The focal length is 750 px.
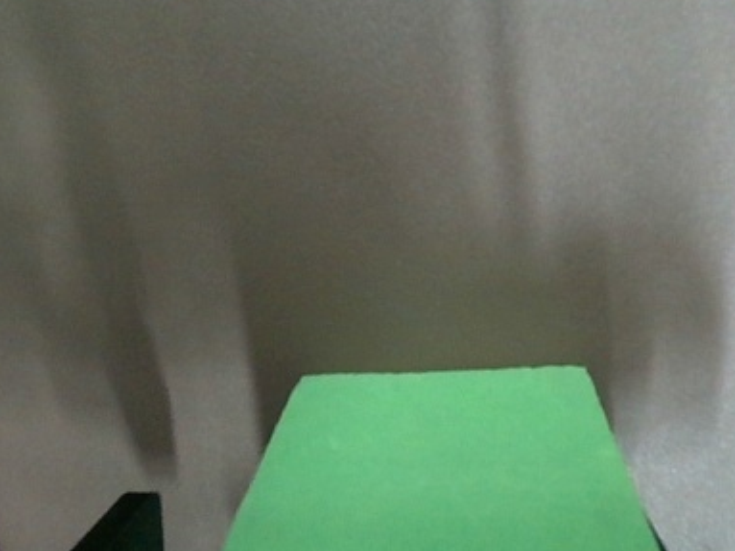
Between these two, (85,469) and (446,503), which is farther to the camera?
(85,469)

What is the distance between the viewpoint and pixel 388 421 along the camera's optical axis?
134 mm

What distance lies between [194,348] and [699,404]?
104 mm

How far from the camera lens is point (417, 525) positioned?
0.107m

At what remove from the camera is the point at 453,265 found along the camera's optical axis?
14.4 centimetres

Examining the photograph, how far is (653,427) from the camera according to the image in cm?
14.8

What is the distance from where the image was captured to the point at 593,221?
137mm

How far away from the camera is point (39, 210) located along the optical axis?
0.503ft

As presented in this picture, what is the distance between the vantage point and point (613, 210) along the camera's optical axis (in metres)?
0.136

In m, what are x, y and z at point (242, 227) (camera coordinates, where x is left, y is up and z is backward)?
(0.024, 0.009, -0.148)

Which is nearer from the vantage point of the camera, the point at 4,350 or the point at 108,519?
the point at 108,519

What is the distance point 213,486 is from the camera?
168 mm

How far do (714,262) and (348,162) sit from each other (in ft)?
0.236

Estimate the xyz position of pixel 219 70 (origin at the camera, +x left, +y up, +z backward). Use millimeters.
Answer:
(27, 38, -139)

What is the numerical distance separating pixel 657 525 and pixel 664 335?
0.044m

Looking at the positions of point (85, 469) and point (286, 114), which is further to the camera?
point (85, 469)

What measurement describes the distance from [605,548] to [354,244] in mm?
72

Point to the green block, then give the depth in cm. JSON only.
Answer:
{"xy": [440, 528], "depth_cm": 10.6}
